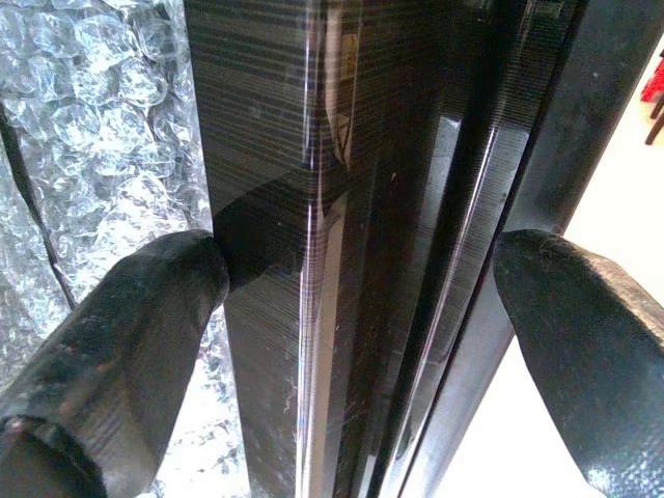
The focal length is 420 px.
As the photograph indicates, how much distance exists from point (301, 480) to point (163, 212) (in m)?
0.091

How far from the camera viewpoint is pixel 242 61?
6.8cm

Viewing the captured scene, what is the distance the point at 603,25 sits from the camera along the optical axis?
0.082 m

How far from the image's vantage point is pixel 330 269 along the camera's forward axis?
79mm

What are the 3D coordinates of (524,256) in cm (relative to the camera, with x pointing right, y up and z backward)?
(4.0, -0.3, -8.7)

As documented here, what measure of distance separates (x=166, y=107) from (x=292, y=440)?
0.351 ft

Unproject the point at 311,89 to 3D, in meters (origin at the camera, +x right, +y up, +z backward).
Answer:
(-0.003, 0.024, -0.065)

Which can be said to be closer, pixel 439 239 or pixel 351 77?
pixel 351 77

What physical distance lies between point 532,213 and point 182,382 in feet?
0.289

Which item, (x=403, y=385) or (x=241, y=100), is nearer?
(x=241, y=100)

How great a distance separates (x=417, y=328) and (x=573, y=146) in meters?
0.070

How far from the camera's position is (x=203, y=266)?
0.245 feet

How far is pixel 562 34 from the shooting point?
8.8 centimetres

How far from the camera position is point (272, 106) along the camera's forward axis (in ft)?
0.228

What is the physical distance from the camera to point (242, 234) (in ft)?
0.301

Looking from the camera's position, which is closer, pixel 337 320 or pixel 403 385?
pixel 337 320

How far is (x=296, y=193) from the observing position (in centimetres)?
7.7

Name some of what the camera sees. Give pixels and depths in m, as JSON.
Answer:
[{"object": "fridge door", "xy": [311, 208], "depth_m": 0.077}]
